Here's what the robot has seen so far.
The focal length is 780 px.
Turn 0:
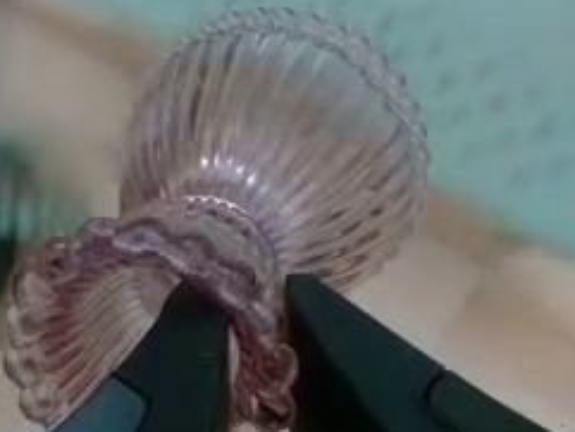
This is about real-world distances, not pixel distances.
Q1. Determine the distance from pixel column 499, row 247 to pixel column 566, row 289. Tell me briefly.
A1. Best guess: 0.03 metres.

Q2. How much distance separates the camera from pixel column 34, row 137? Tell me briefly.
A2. Looks like 0.41 metres.

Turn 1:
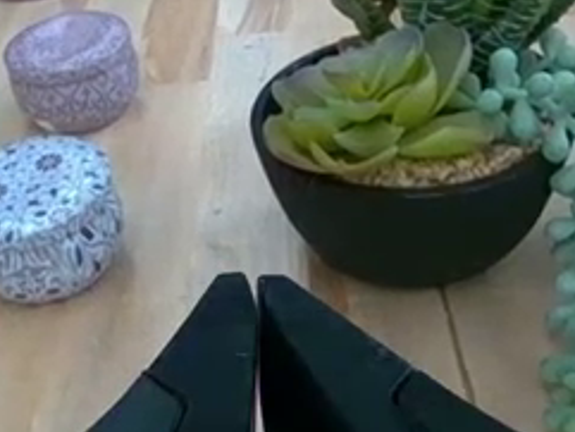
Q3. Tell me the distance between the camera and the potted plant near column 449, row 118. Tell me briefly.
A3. Roughly 0.23 metres.

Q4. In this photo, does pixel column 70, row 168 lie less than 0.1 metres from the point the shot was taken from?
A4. no

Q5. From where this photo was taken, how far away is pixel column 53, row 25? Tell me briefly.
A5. Estimated at 0.36 metres.

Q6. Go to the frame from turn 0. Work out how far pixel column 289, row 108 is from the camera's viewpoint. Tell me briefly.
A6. Its depth is about 0.14 metres.

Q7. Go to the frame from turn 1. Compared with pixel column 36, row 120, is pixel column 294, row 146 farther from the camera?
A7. no

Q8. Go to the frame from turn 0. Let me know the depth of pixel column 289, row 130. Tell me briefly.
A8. Its depth is about 0.13 metres.

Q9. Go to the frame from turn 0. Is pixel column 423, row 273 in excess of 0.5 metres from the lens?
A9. no

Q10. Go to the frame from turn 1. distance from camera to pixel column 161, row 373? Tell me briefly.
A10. Somewhere near 0.07 metres.

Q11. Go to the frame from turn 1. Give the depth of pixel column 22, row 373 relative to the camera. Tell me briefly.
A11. Its depth is about 0.25 metres.

